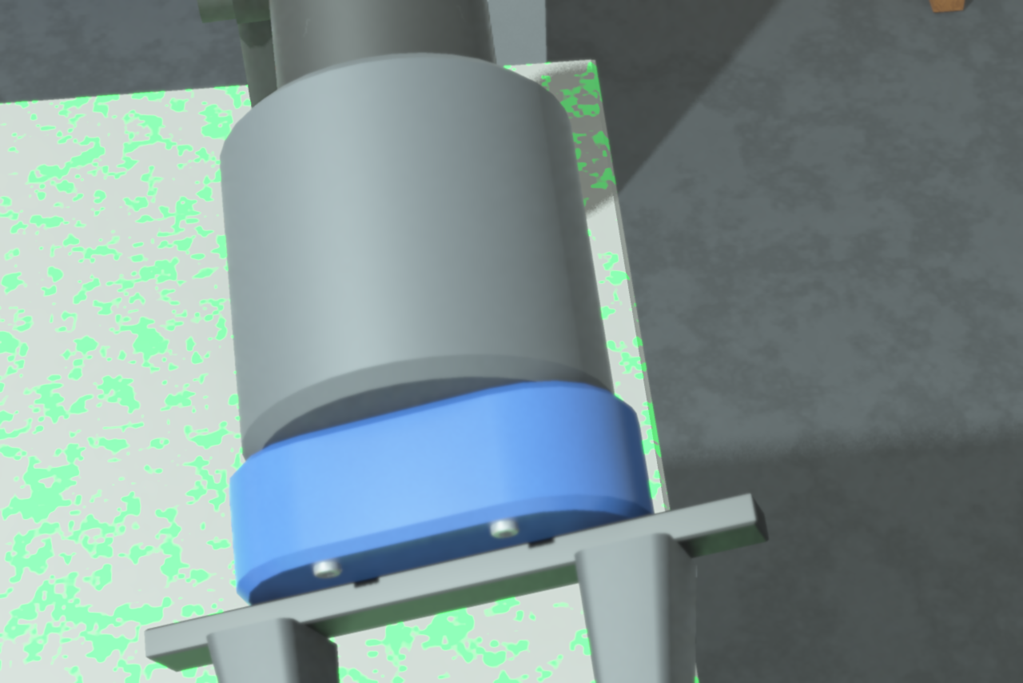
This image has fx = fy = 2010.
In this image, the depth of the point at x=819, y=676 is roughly 156.8 cm.
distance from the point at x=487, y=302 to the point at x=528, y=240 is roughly 1.8 cm
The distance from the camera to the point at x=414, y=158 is 37.1 cm.
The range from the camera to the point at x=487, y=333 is 35.9 cm.
